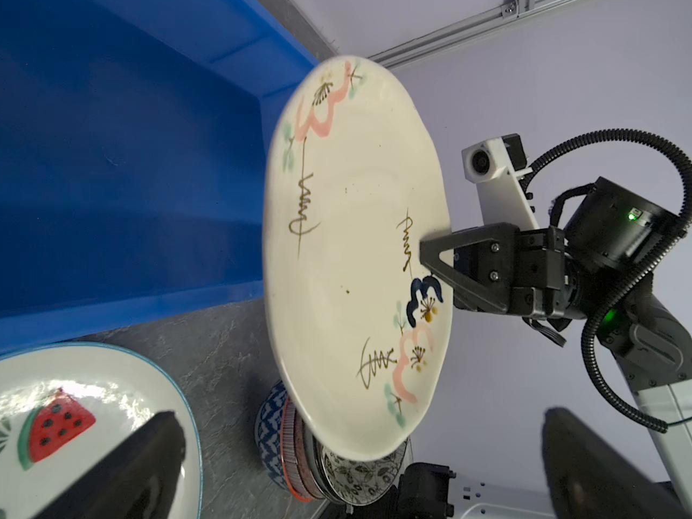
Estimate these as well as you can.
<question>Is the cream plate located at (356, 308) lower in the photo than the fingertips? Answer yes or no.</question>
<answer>No.</answer>
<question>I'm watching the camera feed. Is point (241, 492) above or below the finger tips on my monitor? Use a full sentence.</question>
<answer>In the shot, point (241, 492) is below the finger tips.</answer>
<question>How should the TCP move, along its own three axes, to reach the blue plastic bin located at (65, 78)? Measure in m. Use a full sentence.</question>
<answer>Using the gripper's own axes, the move from the fingertips to the blue plastic bin located at (65, 78) is 0.197 meters to the left, 0.059 meters up and 0.210 meters forward.</answer>
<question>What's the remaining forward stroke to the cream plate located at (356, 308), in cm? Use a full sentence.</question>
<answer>Along the gripper's pointing direction, the cream plate located at (356, 308) lies ahead of the fingertips by 9.7 centimeters.</answer>
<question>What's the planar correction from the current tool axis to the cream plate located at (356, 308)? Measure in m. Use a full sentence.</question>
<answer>To line the gripper up with the cream plate located at (356, 308) in its own frame, it should move 0.003 meters to the right and 0.038 meters down.</answer>
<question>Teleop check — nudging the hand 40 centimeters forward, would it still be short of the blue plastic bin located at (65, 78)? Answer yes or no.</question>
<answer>No.</answer>
